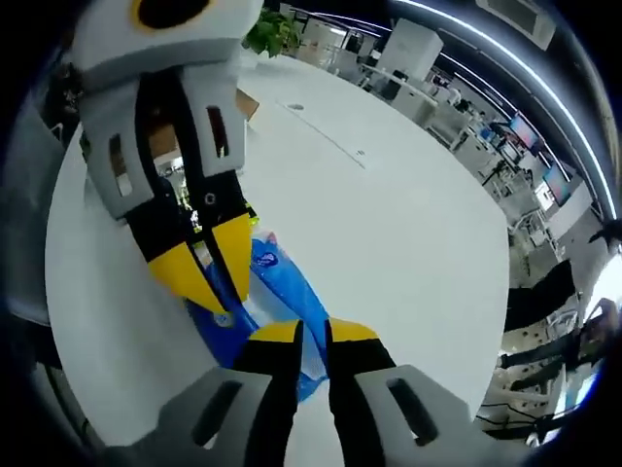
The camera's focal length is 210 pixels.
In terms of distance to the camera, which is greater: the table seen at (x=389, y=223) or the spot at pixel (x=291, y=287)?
The table seen at (x=389, y=223).
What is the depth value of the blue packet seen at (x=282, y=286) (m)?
0.136 m.
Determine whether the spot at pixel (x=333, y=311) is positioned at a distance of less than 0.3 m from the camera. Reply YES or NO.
YES.
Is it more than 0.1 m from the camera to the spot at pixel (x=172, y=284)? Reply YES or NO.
NO.
